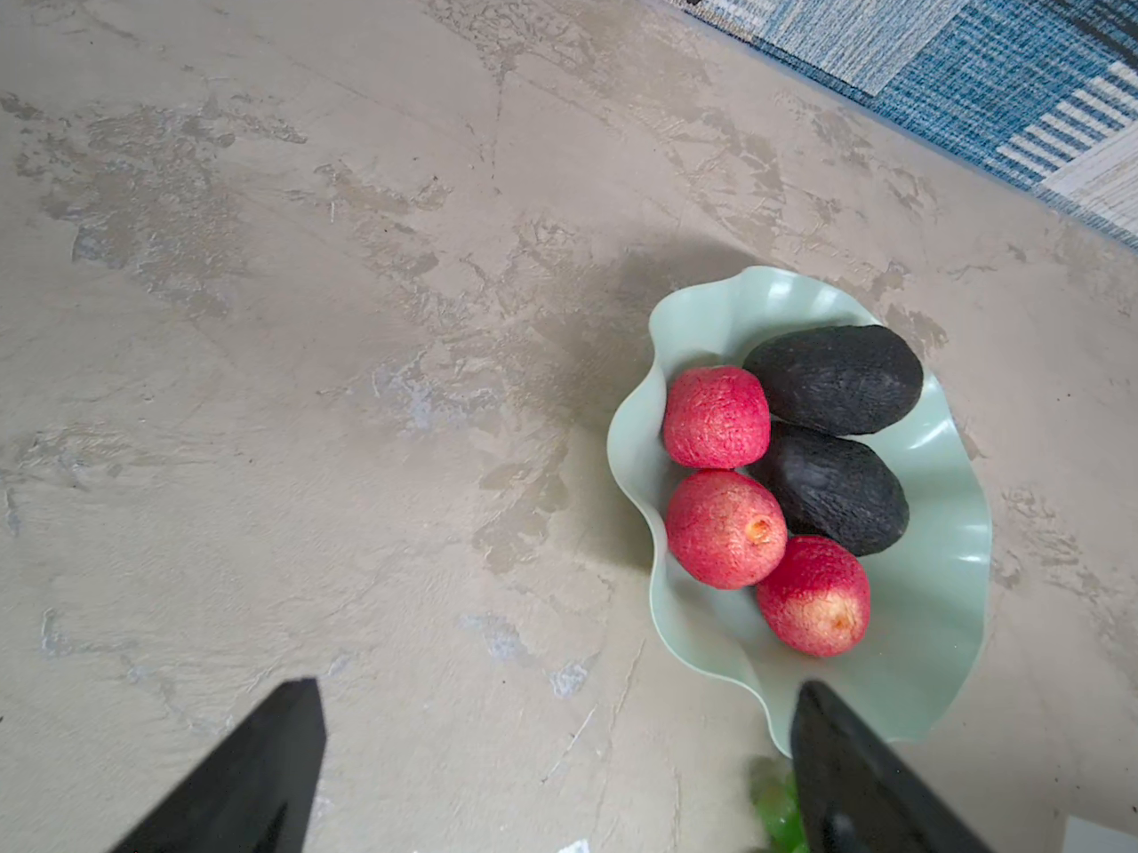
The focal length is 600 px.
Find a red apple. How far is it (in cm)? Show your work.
Pixel: (725, 521)
Opposite edges: (700, 581), (750, 480)
Apparent span = sqrt((750 - 700)^2 + (581 - 480)^2) = 113 px
Physical span: about 5.3 cm
Distance from the camera = focal length * physical span / apparent span = 600 * 5.3 / 113 = 28.1 cm
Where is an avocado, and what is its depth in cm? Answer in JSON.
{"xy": [844, 377], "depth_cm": 32.0}
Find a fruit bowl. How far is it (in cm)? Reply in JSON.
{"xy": [897, 676], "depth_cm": 31.1}
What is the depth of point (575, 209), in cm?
38.7
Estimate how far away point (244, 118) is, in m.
0.33
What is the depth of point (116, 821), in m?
0.22
